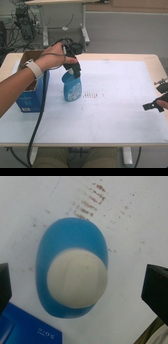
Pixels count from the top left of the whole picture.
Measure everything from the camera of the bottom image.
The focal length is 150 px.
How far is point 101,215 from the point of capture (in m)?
0.27

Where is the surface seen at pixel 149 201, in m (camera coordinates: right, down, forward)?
(0.113, -0.103, 0.286)

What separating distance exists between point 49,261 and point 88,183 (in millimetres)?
218

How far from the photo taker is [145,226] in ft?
0.96

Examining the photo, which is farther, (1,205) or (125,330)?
(125,330)

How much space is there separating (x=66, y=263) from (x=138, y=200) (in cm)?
25.5

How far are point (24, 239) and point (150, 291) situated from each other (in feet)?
0.71

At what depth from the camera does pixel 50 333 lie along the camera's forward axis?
0.882 ft

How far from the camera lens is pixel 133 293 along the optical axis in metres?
0.31

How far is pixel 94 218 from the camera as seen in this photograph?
0.888 feet

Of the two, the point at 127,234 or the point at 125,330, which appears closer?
the point at 127,234

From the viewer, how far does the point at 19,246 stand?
9.91 inches

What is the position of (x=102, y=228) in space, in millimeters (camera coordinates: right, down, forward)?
(32, -56, 277)

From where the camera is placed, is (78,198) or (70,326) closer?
(78,198)

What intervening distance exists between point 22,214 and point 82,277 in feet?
0.71

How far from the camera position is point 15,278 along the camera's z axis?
0.854ft

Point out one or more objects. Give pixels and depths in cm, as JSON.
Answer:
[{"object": "white cap", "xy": [73, 268], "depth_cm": 7.3}]

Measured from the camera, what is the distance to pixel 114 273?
11.71 inches
